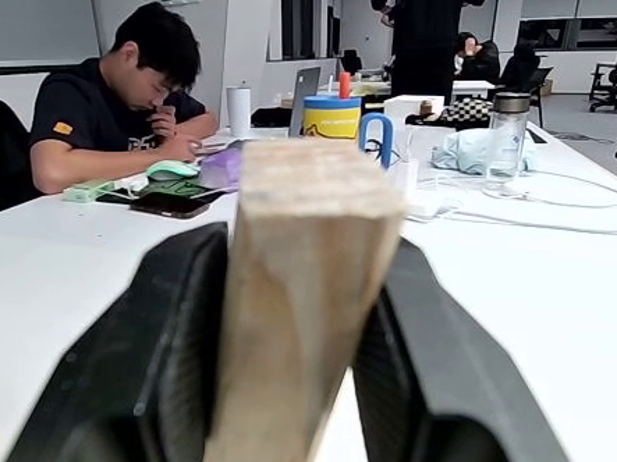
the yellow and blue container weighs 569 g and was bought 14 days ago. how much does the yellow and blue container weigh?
the yellow and blue container weighs 569 g.
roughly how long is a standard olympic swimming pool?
an olympic swimming pool is 50 metres long.
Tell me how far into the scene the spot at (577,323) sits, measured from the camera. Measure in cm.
44.2
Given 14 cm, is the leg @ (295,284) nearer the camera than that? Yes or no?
Yes
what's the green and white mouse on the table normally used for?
it's used to move the pointer and click on things on a computer.
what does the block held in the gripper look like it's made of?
light-coloured wood
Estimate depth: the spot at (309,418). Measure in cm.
7.9
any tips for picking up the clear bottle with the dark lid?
grip it gently around the body and keep it upright.
